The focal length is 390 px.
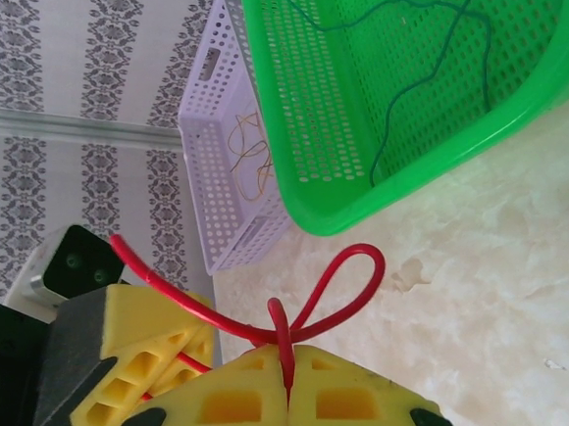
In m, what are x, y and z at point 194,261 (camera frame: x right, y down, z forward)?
(-0.200, 0.109, 0.859)

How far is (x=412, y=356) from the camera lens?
1.135ft

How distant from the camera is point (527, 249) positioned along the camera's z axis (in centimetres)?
26.2

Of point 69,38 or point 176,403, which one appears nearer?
point 176,403

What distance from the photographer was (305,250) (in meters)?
0.500

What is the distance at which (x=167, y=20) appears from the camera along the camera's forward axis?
615 millimetres

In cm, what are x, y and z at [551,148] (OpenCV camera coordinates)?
(17.5, -4.2, 25.0)

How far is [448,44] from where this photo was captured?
31.2 centimetres

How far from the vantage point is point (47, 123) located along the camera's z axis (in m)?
0.786

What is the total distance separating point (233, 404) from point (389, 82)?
35.4 cm

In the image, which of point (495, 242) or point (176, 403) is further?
point (495, 242)

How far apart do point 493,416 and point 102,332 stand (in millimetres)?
283

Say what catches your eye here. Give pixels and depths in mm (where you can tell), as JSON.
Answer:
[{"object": "green basket", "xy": [307, 109], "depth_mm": 392}, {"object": "red cable", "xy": [285, 334]}, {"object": "purple basket", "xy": [219, 176], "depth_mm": 682}]

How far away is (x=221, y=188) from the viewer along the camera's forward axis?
671 millimetres

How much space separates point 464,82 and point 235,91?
463mm

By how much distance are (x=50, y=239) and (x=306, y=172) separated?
217 mm

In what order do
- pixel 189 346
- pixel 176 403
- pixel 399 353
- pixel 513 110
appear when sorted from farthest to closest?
1. pixel 399 353
2. pixel 513 110
3. pixel 189 346
4. pixel 176 403

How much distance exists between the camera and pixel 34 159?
77.1 cm
